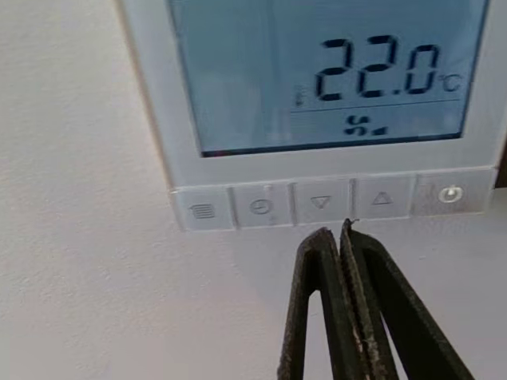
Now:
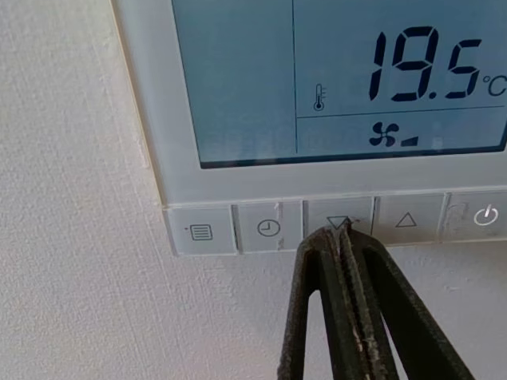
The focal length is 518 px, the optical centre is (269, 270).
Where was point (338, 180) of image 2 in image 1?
[318, 165]
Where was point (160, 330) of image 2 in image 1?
[172, 297]
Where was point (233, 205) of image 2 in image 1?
[230, 187]
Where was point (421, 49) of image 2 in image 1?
[383, 53]
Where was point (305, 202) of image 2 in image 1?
[292, 184]
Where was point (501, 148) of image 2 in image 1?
[459, 135]
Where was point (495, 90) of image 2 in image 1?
[450, 86]
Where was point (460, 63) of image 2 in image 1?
[418, 65]
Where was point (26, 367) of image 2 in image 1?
[56, 330]
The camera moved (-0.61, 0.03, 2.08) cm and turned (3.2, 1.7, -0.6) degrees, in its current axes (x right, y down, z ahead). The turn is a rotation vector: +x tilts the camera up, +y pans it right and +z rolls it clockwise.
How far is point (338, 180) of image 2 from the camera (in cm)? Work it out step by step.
Same point in image 1: (318, 165)
Lens distortion: small
Without the rotation = (318, 165) rotated by (-3.2, -1.7, 0.6) degrees = (303, 195)
Disparity in x = 303 - 338 = -35 px
Pixels from centre = 303 - 269 = 34 px
Depth = (focal length × move right - pixels from centre × move ahead) / disparity = (518 × (-0.61) - 34 × 2.08) / (-35) = (-315.98 - 70.72) / (-35) = -386.7 / (-35) = 11.0 cm
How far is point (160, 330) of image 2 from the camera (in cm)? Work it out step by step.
Same point in image 1: (172, 297)
Lens distortion: small
Without the rotation = (172, 297) rotated by (-3.2, -1.7, 0.6) degrees = (155, 325)
Disparity in x = 155 - 160 = -5 px, too small to triangulate
Depth by eye ≈ 16.7 cm
